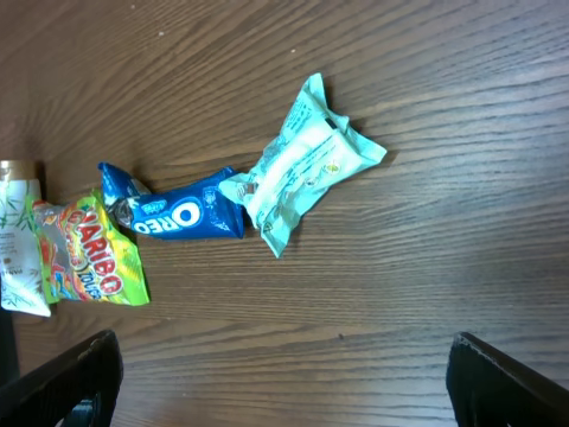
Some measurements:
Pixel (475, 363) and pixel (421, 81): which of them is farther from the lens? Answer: pixel (421, 81)
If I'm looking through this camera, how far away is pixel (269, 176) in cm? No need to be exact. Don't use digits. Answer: twenty-seven centimetres
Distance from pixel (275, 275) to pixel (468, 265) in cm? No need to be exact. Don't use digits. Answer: fifteen centimetres
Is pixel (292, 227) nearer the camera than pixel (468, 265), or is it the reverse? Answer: pixel (468, 265)
